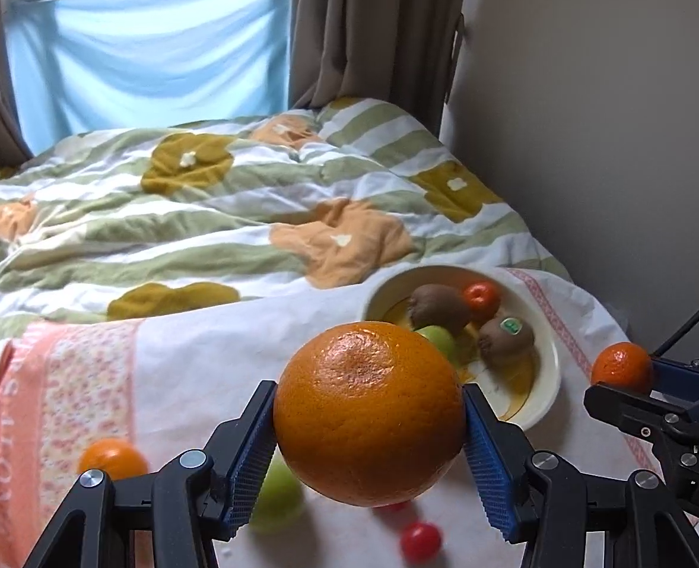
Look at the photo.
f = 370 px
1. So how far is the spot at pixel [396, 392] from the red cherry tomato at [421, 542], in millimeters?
~184 mm
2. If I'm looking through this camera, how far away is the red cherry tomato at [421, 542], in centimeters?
Depth: 19.6 cm.
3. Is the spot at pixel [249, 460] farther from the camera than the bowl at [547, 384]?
No
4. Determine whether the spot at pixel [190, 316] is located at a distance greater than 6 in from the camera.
Yes
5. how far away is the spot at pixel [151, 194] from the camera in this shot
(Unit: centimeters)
Somewhere near 77.5 cm.
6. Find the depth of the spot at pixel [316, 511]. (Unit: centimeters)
I'd say 22.8 cm.
